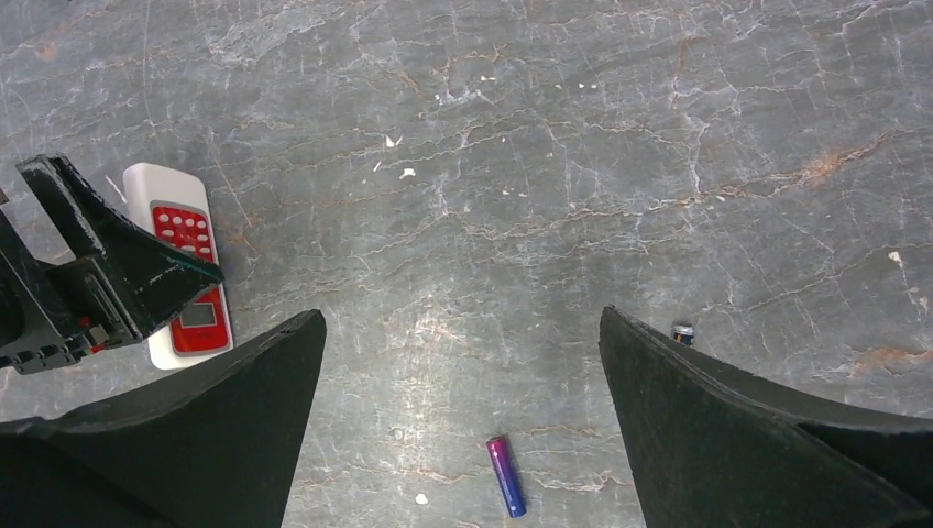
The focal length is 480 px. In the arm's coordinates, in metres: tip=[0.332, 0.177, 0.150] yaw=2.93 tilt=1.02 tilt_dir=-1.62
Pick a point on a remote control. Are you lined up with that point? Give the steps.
Remote control: at (166, 195)
Where the gripper would land if lowered straight down: (522, 319)
Offset right in the image ~ -0.228 m
Offset up in the image ~ 0.083 m
Image right, in the arm's axes = (cos(yaw), sin(yaw)) = (cos(2.93), sin(2.93)) = (-0.978, 0.210)
Image up, in the arm's axes = (-sin(yaw), cos(yaw)) = (-0.210, -0.978)
Move = offset right * image right + offset up * image up = -0.228 * (-0.978, 0.210) + 0.083 * (-0.210, -0.978) = (0.206, -0.129) m
Target = tip + move = (0.332, 0.177) + (0.206, -0.129) = (0.538, 0.048) m
Length of the move = sqrt(0.206**2 + (-0.129)**2) = 0.243 m
Lined up (within 0.02 m)? 0.243 >= 0.02, so no
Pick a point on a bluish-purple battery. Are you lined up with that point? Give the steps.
Bluish-purple battery: at (496, 448)
Where the gripper would land if lowered straight down: (522, 319)
Offset right in the image ~ -0.016 m
Offset up in the image ~ -0.074 m
Image right, in the arm's axes = (cos(yaw), sin(yaw)) = (cos(2.93), sin(2.93)) = (-0.978, 0.210)
Image up, in the arm's axes = (-sin(yaw), cos(yaw)) = (-0.210, -0.978)
Move = offset right * image right + offset up * image up = -0.016 * (-0.978, 0.210) + (-0.074) * (-0.210, -0.978) = (0.031, 0.069) m
Target = tip + move = (0.332, 0.177) + (0.031, 0.069) = (0.363, 0.246) m
Length of the move = sqrt(0.031**2 + 0.069**2) = 0.076 m
Lined up (within 0.02 m)? 0.076 >= 0.02, so no
